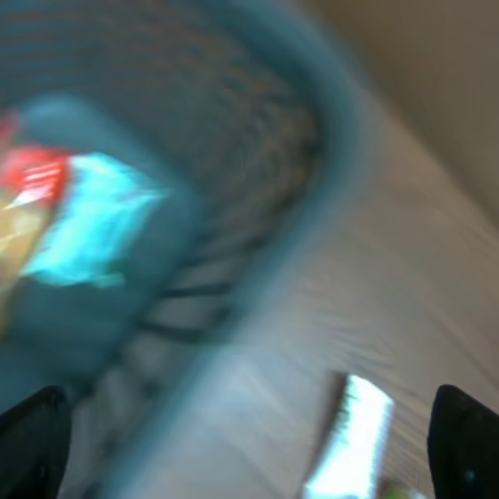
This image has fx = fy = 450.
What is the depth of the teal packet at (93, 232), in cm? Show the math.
True size ≈ 13.3 cm
Edges: (72, 285), (123, 164)
Apparent size = √((123 - 72)² + (285 - 164)²) = 131 px
Distance = focal length × true size / apparent size = 450 × 13.3 / 131 = 45.7 cm
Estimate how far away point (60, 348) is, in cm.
42.5
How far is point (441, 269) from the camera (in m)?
0.582
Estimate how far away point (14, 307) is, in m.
0.422
